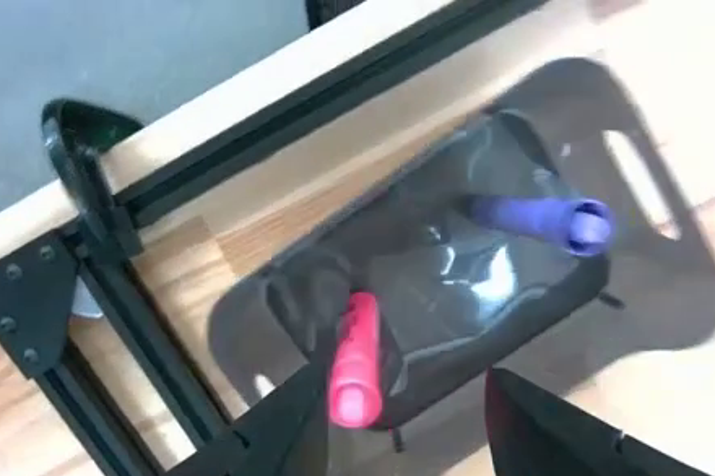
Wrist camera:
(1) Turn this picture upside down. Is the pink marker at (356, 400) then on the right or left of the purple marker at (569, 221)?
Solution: Right
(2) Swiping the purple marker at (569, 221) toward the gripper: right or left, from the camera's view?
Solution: Left
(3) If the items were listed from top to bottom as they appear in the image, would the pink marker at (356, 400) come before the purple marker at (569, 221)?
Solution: No
